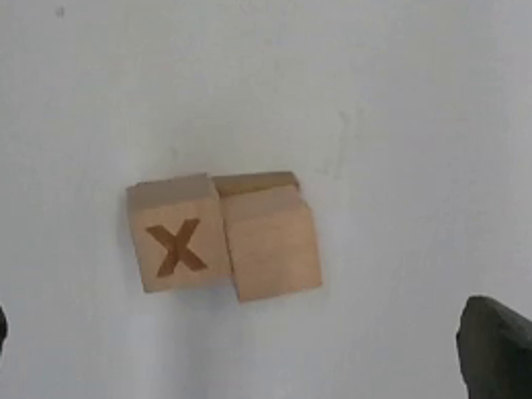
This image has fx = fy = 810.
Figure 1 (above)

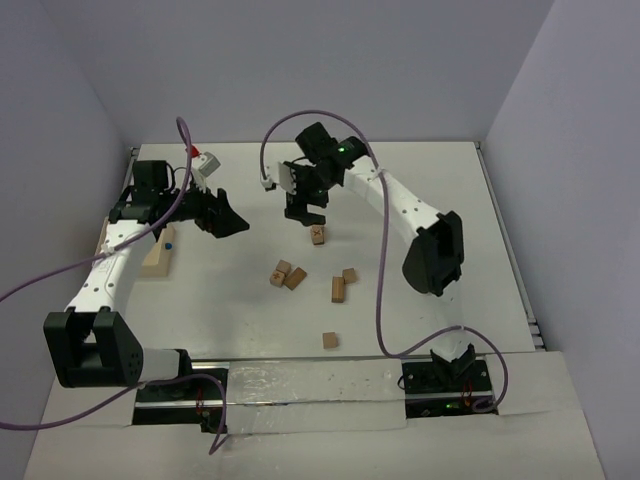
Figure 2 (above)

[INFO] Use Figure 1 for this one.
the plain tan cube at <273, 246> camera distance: 266mm
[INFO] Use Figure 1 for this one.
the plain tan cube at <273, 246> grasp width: 28mm
